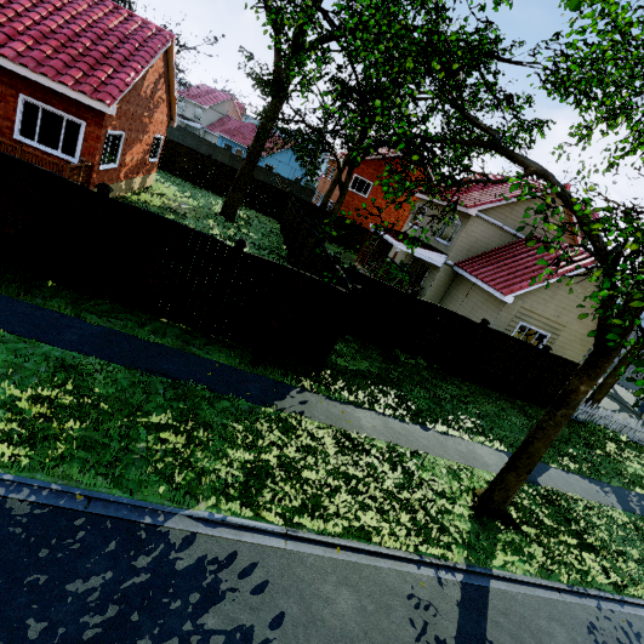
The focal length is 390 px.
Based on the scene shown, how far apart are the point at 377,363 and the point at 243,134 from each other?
179 ft

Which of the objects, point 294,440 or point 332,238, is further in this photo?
point 332,238

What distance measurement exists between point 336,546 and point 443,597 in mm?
1856

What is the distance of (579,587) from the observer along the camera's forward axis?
303 inches

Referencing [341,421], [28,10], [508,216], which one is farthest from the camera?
[508,216]

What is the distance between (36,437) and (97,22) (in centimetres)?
1611

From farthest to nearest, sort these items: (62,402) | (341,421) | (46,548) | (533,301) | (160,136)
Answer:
(160,136) → (533,301) → (341,421) → (62,402) → (46,548)

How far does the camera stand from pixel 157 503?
17.5ft

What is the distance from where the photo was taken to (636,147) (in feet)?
26.7

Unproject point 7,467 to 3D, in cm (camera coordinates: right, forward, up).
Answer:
(-407, 483, -188)

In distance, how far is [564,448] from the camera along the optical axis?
13839mm

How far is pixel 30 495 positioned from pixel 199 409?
2.97 m

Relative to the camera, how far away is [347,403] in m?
9.99

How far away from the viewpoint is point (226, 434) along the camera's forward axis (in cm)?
703

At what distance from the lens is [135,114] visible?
15764mm

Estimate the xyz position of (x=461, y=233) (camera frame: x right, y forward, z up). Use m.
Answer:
(7.87, 22.44, 5.01)

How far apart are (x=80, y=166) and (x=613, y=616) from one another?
17.9 metres

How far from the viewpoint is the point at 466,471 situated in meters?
9.62

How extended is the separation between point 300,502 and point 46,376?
15.6 ft

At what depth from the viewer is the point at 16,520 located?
434cm

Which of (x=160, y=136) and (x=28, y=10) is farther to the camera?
(x=160, y=136)

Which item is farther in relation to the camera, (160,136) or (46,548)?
(160,136)

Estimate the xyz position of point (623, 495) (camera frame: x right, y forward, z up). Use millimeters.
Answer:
(9558, 12566, -5512)
